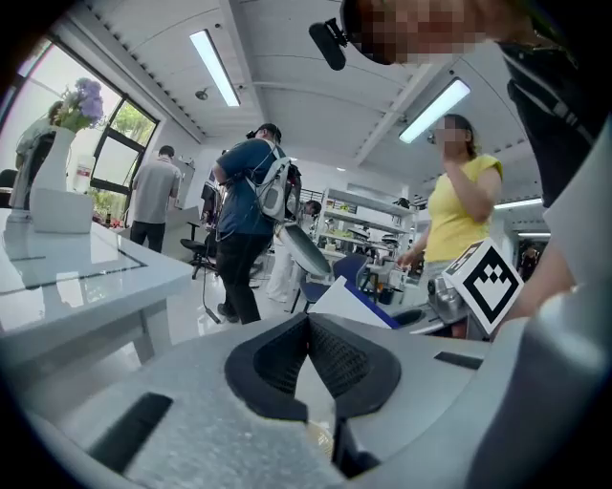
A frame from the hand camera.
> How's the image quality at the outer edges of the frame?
The corners go dark from vignetting and the view is strongly warped by the wide lens.
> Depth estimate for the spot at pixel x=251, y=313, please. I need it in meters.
That's 0.85 m.
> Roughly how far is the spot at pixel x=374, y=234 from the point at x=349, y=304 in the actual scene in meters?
Approximately 4.12 m.
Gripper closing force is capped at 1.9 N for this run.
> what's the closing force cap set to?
The closing force is capped at 1.9 N.
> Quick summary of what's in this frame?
A fisheye gripper view of a bright indoor workspace with several people standing around, a white table with a flower vase on the left, and shelves in the back.
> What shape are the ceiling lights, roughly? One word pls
Rectangular
